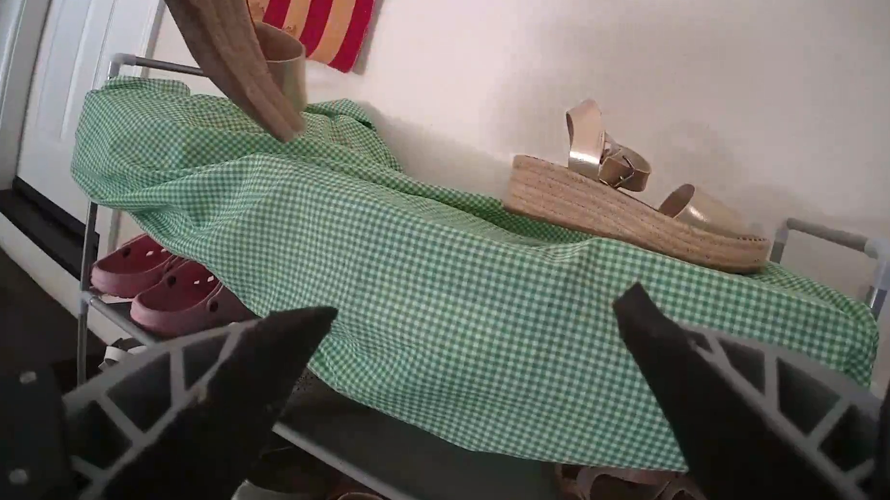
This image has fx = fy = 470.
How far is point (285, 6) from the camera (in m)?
0.851
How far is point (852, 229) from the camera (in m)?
0.543
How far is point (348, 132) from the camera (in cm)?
69.2
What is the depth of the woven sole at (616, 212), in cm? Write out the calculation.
Real span ≈ 24.6 cm
Opposite edges: (509, 180), (766, 258)
Span in pixels = √((766 − 509)² + (258 − 180)²) = 269 px
Depth = focal length × real span ÷ span in pixels = 470 × 24.6 ÷ 269 = 43.0 cm
